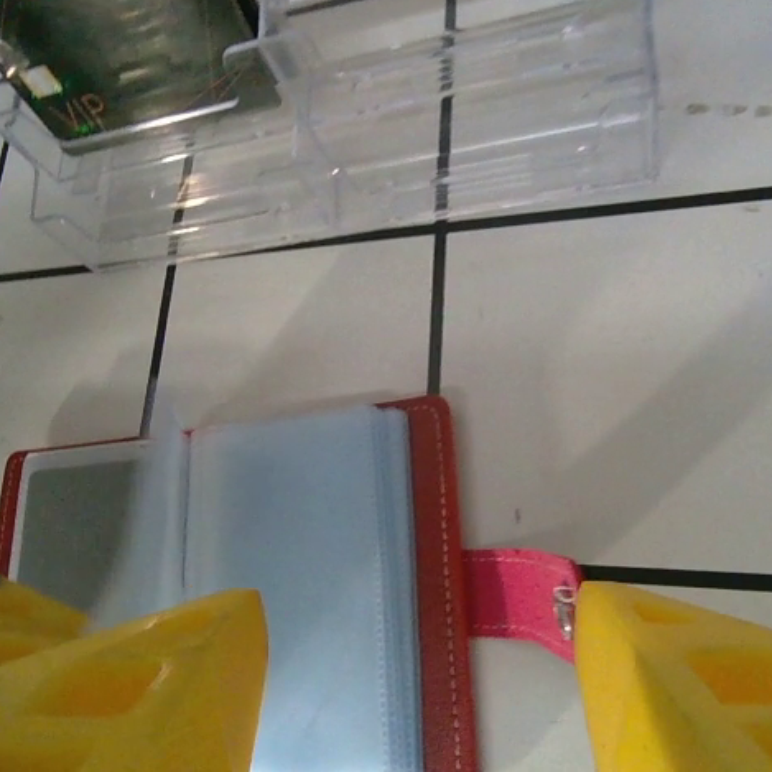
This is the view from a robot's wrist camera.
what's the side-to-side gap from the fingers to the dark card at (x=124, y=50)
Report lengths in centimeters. 8.6 cm left
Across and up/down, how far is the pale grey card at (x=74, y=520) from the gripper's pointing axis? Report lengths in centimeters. 10.7 cm left / 5.9 cm down
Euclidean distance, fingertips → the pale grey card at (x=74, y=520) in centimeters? 15.5 cm
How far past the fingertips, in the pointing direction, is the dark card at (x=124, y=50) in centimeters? 14.8 cm
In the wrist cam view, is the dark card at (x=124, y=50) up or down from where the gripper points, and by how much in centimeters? 7.6 cm up
